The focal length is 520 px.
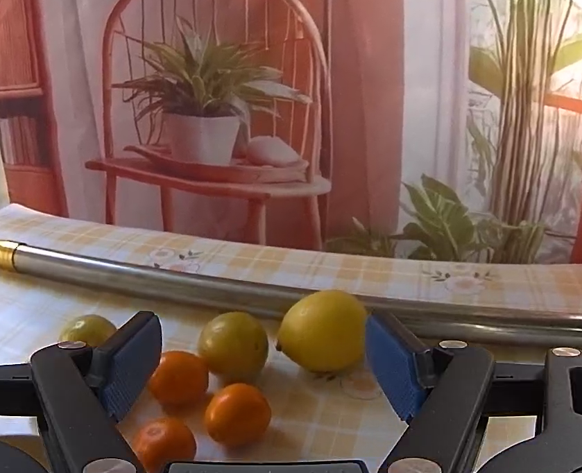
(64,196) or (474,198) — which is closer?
(474,198)

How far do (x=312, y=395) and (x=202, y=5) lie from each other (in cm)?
63.6

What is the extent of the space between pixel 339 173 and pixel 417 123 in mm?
148

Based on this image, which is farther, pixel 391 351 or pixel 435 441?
pixel 391 351

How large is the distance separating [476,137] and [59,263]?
57.0 cm

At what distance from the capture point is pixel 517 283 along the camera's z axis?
1.483ft

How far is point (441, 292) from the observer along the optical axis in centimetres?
44.8

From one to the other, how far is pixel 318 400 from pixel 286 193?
1.778 ft

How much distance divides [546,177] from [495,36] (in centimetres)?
21.3

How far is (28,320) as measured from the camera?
0.40 m

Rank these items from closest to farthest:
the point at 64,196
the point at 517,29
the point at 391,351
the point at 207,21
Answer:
the point at 391,351
the point at 517,29
the point at 207,21
the point at 64,196

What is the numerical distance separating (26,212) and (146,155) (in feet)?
0.98

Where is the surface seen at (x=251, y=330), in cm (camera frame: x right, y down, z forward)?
(-2.6, 6.2, 33.9)

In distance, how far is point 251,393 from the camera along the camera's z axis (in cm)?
29.1

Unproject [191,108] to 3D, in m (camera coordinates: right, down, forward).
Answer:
(-0.165, -0.210, 0.830)

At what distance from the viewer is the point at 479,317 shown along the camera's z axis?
1.193 feet

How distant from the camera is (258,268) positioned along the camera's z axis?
1.638 feet

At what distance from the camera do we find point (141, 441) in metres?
0.26

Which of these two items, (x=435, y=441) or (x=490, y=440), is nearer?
(x=435, y=441)

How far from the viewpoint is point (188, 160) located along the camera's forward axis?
87.3cm

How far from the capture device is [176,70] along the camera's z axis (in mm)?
807

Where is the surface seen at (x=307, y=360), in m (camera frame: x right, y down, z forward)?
(0.011, 0.082, 0.339)

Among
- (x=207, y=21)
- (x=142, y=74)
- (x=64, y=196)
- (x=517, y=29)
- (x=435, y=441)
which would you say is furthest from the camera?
(x=64, y=196)
